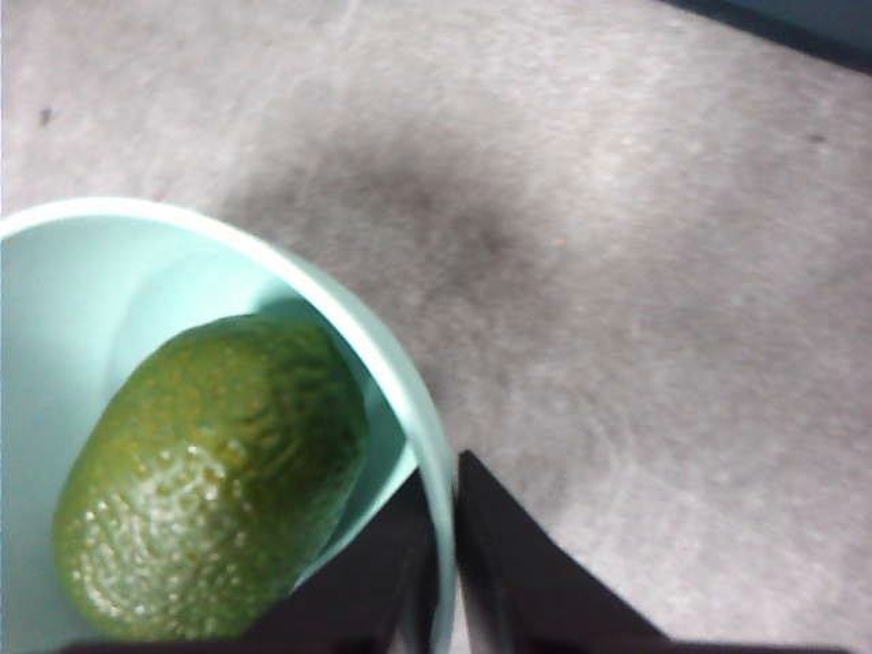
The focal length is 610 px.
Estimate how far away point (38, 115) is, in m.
0.177
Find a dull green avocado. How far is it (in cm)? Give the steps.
Location: (213, 476)
Edges: (102, 414), (322, 546)
Span in pixels = √((322 - 102)² + (546 - 414)²) = 257 px
Real span ≈ 4.8 cm
Depth = focal length × real span / span in pixels = 610 × 4.8 / 257 = 11.4 cm
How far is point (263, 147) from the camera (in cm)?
16.1
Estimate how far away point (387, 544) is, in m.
0.086
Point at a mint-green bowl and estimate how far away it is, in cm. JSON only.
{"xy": [106, 275], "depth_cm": 13.1}
